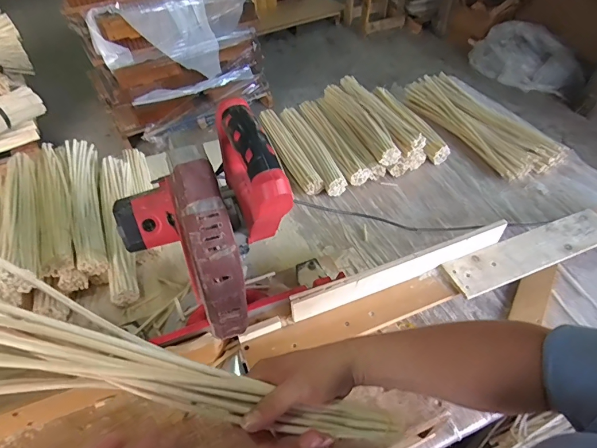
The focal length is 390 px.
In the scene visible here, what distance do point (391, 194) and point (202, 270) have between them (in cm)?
74.4

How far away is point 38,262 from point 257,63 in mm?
2001

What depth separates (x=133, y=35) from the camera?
6.402ft

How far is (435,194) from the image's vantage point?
3.417 feet

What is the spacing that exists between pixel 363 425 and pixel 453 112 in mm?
1062

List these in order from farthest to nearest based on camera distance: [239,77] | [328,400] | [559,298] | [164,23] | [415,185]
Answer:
[239,77] > [164,23] > [415,185] > [559,298] > [328,400]

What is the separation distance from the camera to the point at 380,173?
1.067 m

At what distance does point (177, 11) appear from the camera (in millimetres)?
1950

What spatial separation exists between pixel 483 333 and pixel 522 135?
0.893m

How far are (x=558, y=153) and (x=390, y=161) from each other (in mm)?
453

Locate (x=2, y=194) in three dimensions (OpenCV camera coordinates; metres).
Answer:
(-0.672, -0.066, 0.885)

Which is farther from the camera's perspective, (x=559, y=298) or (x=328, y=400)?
(x=559, y=298)

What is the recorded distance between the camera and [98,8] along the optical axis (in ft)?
5.971

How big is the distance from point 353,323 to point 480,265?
0.263 metres

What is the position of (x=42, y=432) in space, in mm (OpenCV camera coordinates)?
(-363, 294, 552)

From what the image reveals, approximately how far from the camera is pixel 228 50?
88.12 inches

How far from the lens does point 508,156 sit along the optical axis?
106.7cm

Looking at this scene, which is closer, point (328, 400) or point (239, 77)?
point (328, 400)

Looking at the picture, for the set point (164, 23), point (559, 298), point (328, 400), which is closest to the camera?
point (328, 400)

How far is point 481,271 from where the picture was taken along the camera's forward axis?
2.318 ft

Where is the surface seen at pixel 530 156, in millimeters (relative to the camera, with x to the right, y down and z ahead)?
(622, -181, 1044)

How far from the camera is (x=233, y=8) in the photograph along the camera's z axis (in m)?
2.114

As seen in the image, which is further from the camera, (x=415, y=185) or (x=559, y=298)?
(x=415, y=185)
